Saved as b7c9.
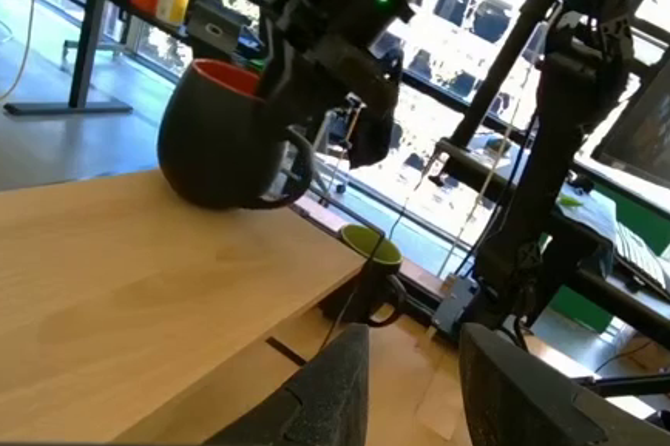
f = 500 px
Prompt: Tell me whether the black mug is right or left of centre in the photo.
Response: left

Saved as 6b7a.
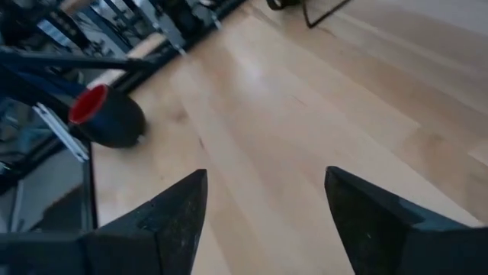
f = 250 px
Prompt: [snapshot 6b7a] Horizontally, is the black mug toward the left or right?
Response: left

